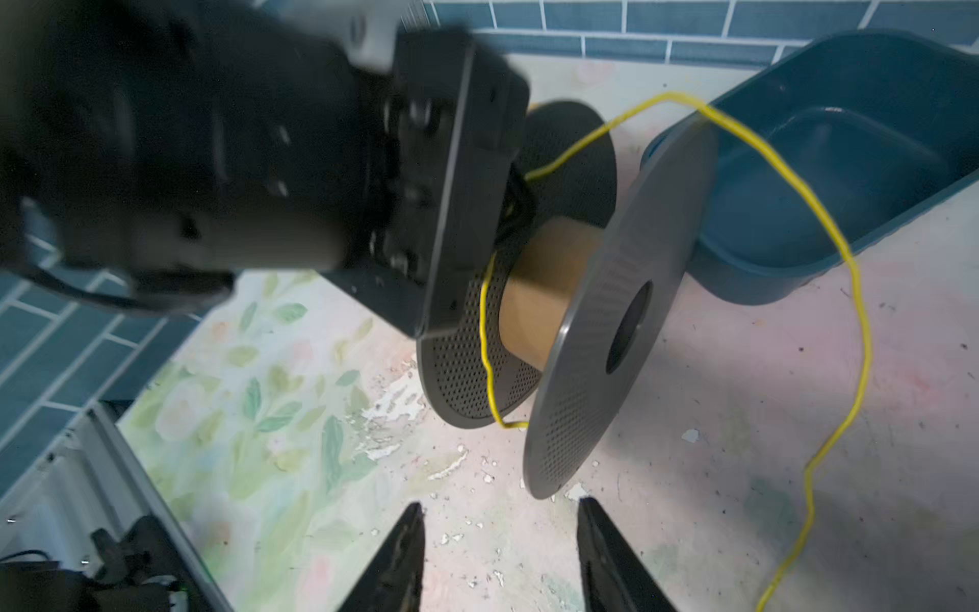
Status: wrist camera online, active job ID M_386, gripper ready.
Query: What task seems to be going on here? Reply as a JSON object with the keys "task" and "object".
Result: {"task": "handling a spool and its yellow cord, possibly winding or unwinding it", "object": "grey spool with a brown core"}
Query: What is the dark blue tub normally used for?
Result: Holding or carrying things
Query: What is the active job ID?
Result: M_386
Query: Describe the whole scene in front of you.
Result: A dark robot arm or gripper reaches in from the left over a spool with grey perforated flanges and a brown core, with a yellow cord trailing from it. The spool is above a worn, floral-patterned surface with flaking patches, and a dark blue tub sits behind it on the right. Blue tiles with pale grout show at the edges, and two dark gripper fingers poke up at the bottom.
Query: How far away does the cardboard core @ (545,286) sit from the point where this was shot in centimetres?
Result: 17.1 cm
